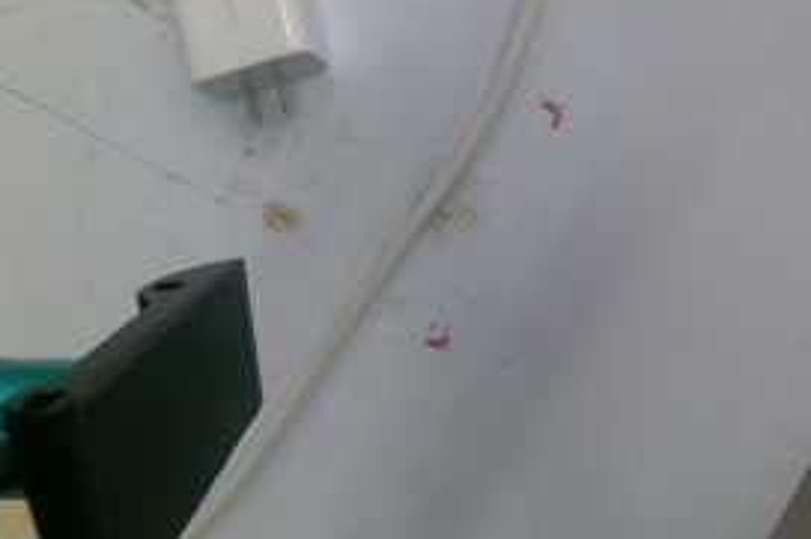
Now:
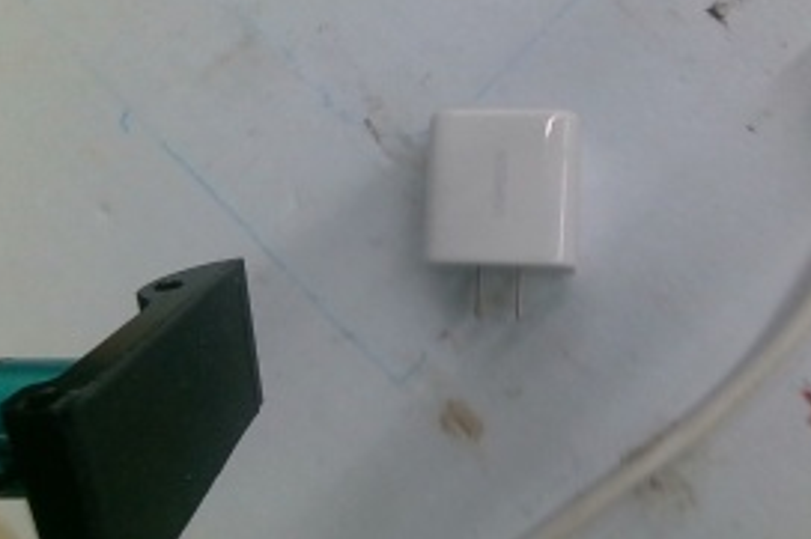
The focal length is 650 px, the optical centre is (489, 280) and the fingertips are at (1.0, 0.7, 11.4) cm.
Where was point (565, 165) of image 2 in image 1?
out of view
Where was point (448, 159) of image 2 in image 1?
out of view
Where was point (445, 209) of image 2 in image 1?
[194, 37]
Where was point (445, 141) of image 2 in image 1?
out of view
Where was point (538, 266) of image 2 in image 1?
[283, 61]
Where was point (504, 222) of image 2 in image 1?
[241, 32]
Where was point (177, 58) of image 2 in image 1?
out of view
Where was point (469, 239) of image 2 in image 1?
[219, 55]
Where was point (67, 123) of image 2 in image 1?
out of view
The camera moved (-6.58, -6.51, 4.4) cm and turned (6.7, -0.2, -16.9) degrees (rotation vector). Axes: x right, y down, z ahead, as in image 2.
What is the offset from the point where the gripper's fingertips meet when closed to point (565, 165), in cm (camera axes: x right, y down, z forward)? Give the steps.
Same point in image 1: out of view, so can't triangulate
Estimated depth: about 19.5 cm
Right of the camera = (x - centre x) * depth / focal length = (565 - 489) * 19.5 / 650 = 2.3 cm
Down from the camera = (y - centre y) * depth / focal length = (165 - 280) * 19.5 / 650 = -3.5 cm
From the fingertips = (right, down, depth) - fingertips = (2.3, -3.5, 19.5) - (1.0, 0.7, 11.4) = (1.3, -4.2, 8.1) cm
Between the fingers? no
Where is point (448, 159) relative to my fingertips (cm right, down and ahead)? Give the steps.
Same point in image 1: out of view, so can't triangulate
Estimated depth: about 19.9 cm
Right of the camera = (x - centre x) * depth / focal length = (448 - 489) * 19.9 / 650 = -1.3 cm
Down from the camera = (y - centre y) * depth / focal length = (159 - 280) * 19.9 / 650 = -3.7 cm
From the fingertips = (right, down, depth) - fingertips = (-1.3, -3.7, 19.9) - (1.0, 0.7, 11.4) = (-2.3, -4.4, 8.5) cm
Between the fingers? no
